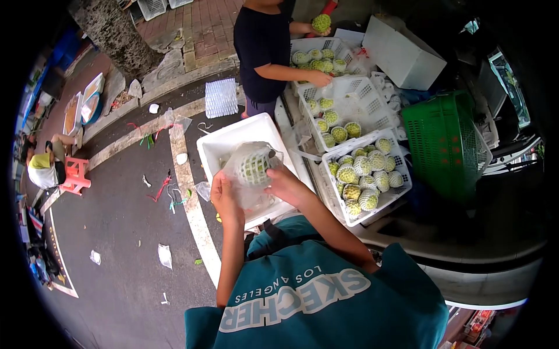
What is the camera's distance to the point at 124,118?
1.230m

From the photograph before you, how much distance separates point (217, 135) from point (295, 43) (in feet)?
2.350

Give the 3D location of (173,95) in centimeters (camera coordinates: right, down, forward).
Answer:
(-104.6, -71.1, 132.0)

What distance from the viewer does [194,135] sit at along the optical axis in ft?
4.373

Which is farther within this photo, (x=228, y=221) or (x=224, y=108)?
(x=224, y=108)

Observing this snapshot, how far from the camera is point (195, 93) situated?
136.9 cm

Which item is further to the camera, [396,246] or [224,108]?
[224,108]

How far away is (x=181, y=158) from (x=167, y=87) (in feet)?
2.287

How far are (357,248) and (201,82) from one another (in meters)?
1.682

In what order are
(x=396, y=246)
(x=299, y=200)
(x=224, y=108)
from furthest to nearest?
1. (x=224, y=108)
2. (x=299, y=200)
3. (x=396, y=246)

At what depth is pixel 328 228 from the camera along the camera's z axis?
36.9 centimetres

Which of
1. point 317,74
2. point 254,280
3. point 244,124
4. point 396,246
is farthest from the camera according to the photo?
point 244,124

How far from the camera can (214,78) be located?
4.489 feet

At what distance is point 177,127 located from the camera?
131.2 centimetres

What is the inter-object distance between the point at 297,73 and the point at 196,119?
1.094 metres

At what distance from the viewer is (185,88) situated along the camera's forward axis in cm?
132.7

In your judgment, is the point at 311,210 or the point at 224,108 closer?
the point at 311,210

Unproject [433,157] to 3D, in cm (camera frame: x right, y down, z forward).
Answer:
(75.6, -7.4, 67.5)

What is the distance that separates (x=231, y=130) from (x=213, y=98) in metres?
0.831

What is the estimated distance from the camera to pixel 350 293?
189 millimetres

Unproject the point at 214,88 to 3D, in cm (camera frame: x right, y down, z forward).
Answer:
(-64.5, -75.6, 141.1)

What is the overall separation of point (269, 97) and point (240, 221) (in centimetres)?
74.1

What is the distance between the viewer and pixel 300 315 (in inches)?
6.97
